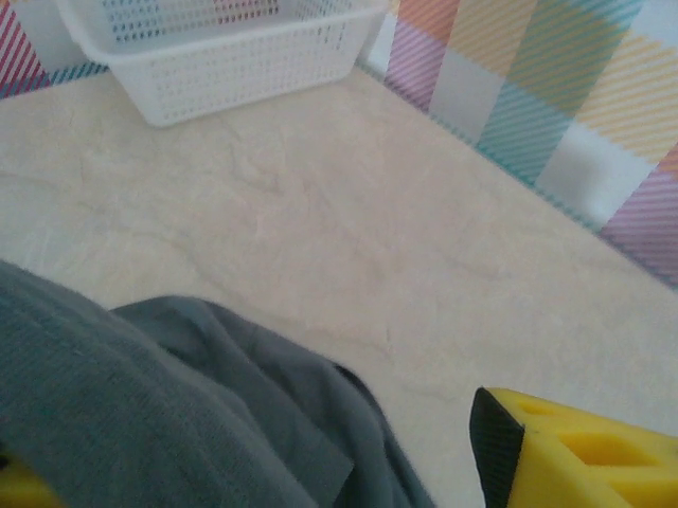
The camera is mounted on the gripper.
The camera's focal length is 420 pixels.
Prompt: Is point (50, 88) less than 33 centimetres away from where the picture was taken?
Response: No

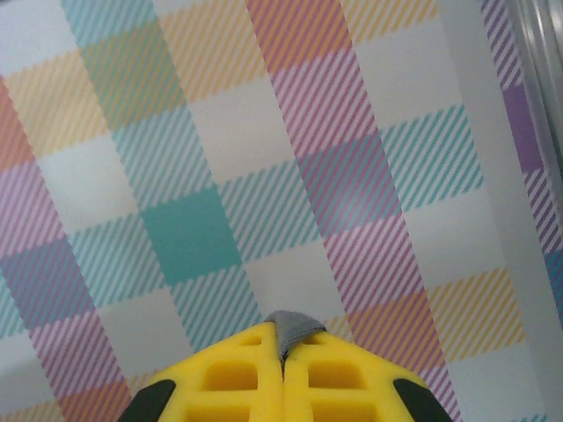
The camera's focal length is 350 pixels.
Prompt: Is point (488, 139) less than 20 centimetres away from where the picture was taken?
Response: No

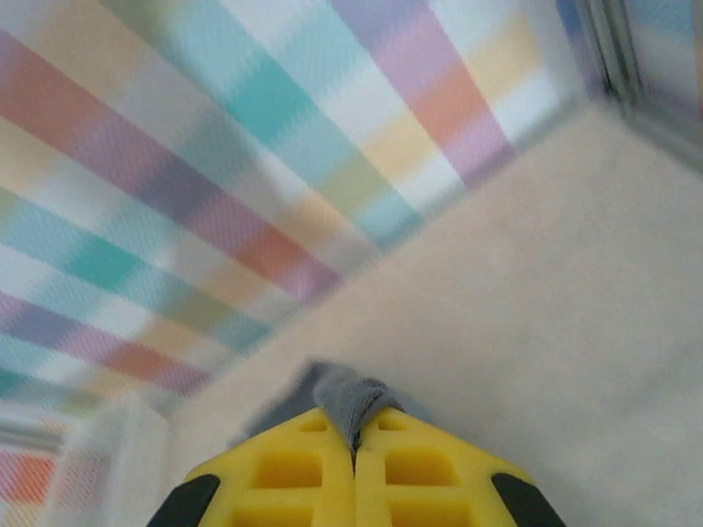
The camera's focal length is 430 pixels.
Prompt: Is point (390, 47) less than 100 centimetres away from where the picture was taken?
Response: Yes

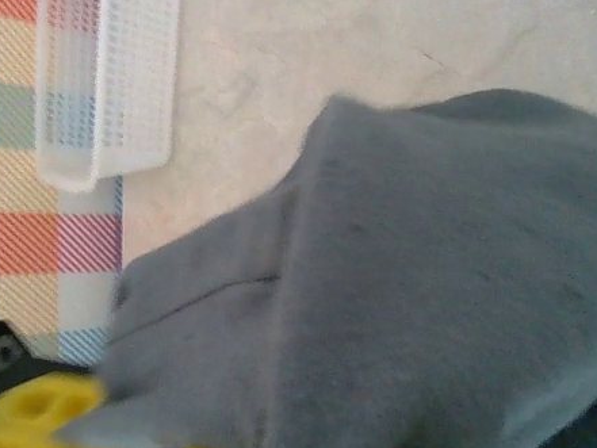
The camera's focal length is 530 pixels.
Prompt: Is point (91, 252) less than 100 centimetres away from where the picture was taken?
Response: Yes

